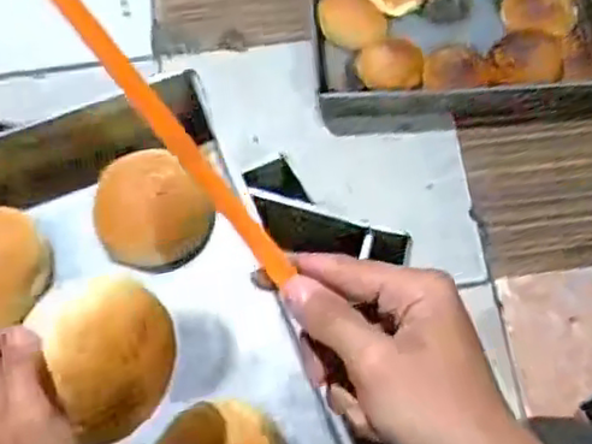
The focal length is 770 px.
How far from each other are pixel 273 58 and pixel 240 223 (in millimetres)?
706

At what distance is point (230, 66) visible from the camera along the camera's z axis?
3.468 ft

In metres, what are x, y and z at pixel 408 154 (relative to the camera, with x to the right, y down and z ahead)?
(0.148, -0.089, 0.992)

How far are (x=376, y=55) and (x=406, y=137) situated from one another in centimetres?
14.1

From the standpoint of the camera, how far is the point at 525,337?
2.994ft

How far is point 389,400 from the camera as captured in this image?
0.321m

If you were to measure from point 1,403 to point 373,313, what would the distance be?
8.19 inches

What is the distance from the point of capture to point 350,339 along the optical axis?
1.073 ft

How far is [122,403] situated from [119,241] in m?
0.207

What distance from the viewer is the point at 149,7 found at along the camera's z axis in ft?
3.815

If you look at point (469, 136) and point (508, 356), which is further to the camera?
point (469, 136)

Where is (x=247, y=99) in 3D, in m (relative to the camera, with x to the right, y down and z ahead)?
(-0.065, -0.169, 1.053)

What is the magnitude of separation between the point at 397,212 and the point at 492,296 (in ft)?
0.531

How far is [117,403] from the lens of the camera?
46.9cm

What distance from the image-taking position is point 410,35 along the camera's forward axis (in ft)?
3.661

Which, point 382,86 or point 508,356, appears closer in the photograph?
point 508,356

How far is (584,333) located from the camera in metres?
0.896

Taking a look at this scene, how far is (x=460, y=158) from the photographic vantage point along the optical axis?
3.217 ft

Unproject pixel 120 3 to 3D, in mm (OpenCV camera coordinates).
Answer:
(-261, -330, 1156)

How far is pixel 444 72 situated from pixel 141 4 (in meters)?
0.471
